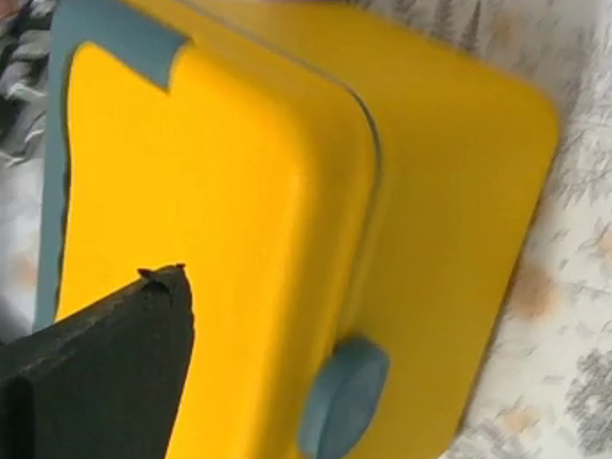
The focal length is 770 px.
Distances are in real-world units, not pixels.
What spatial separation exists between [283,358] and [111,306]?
13.3cm

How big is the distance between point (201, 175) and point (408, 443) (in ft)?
0.544

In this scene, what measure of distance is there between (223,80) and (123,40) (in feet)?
0.179

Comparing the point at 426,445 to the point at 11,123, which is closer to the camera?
the point at 426,445

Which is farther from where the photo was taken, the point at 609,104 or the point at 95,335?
the point at 609,104

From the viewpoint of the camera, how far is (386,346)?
0.289 metres

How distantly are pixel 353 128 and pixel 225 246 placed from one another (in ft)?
0.187

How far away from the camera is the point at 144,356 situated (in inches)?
5.04

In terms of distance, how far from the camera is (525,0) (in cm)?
32.3

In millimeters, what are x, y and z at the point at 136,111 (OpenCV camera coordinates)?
(-58, -41, 275)

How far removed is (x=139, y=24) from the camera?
0.274 metres

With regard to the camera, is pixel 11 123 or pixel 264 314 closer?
pixel 264 314

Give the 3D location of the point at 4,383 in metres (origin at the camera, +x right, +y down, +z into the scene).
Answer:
(-0.033, 0.017, 0.093)

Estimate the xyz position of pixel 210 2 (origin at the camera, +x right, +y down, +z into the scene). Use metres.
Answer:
(-0.037, -0.090, 0.307)

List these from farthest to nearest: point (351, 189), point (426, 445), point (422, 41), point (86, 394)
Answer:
point (426, 445)
point (422, 41)
point (351, 189)
point (86, 394)

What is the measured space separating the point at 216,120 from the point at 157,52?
0.131 ft

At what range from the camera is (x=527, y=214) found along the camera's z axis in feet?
1.080

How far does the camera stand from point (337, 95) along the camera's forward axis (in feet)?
0.771

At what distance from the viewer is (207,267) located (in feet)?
0.854

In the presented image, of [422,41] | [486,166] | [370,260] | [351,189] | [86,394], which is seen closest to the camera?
[86,394]

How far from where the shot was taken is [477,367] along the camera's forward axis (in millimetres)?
380

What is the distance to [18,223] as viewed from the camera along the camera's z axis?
75.3 centimetres

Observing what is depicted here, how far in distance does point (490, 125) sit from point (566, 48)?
6.7 centimetres
